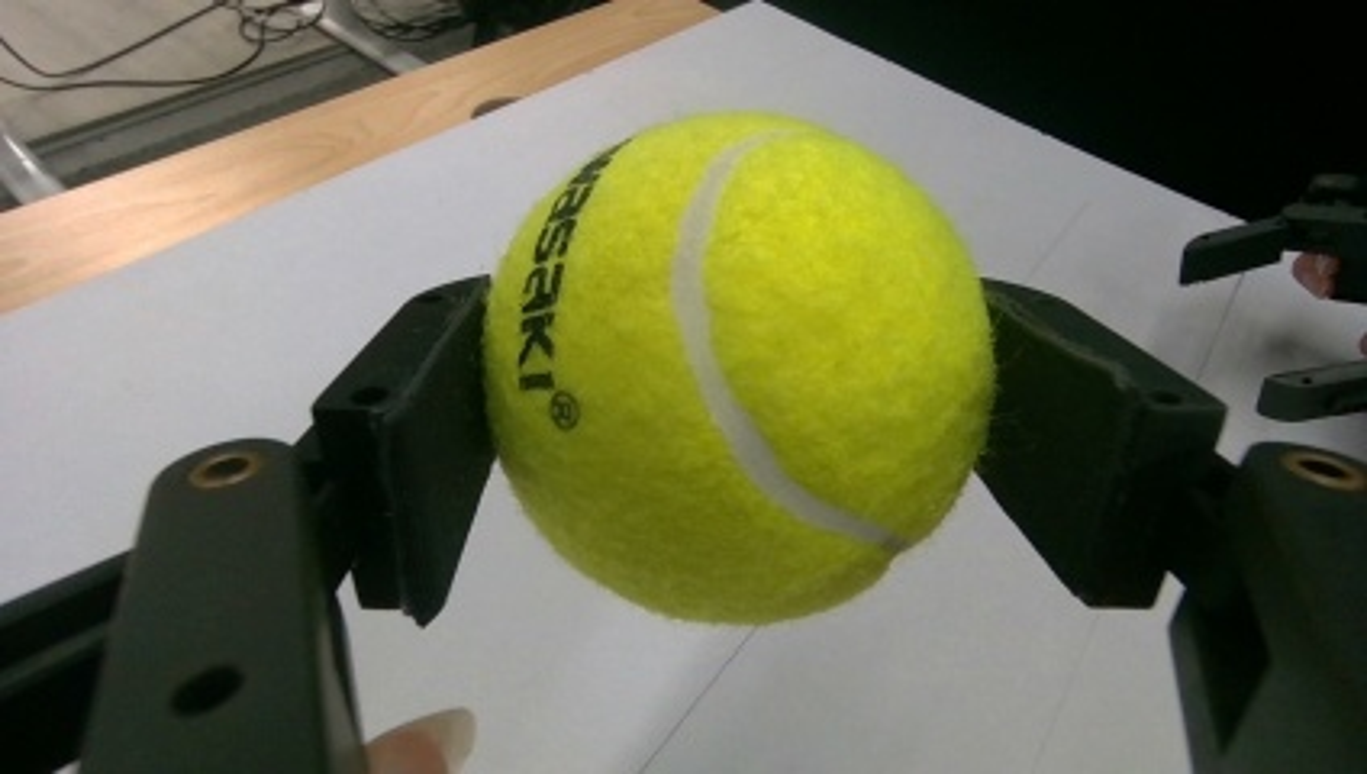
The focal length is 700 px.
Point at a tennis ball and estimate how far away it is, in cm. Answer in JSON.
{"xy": [736, 333], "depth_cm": 7.4}
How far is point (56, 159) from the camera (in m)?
1.367
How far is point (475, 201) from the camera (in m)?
0.362
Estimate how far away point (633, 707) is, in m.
0.209
